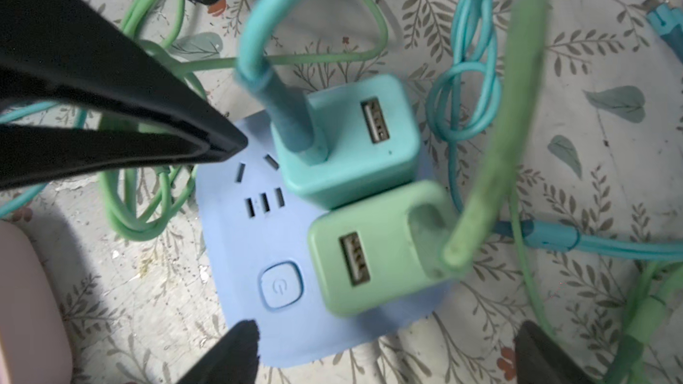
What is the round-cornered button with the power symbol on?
The light blue power strip
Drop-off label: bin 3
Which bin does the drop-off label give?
The label gives bin 3.
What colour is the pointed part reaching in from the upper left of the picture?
It is black.
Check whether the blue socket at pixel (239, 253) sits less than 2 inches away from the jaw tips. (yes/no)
No
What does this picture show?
A light blue power strip with a teal plug and a green plug in it sits among cables on a leaf-patterned surface, with dark gripper parts in view.
